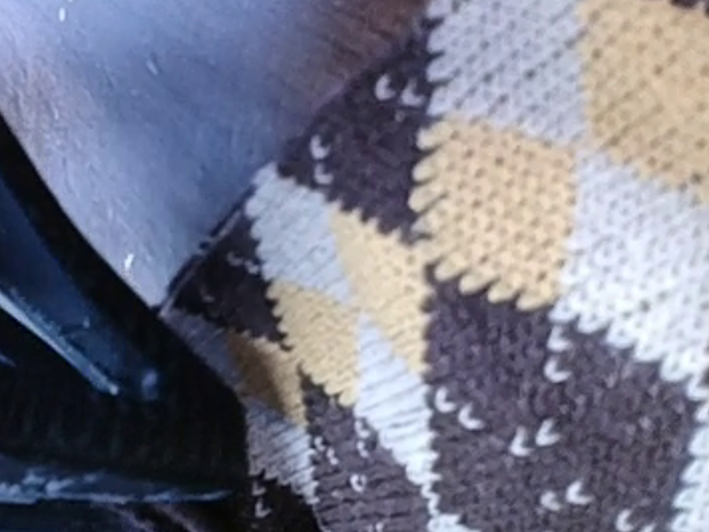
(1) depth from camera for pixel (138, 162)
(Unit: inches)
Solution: 4.1 inches
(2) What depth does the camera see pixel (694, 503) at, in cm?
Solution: 4.6 centimetres
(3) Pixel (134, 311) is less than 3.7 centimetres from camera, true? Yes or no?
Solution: no
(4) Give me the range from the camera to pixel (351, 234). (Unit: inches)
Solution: 2.5 inches
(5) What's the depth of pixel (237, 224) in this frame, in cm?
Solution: 7.7 centimetres
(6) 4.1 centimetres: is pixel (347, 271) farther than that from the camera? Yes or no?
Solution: yes
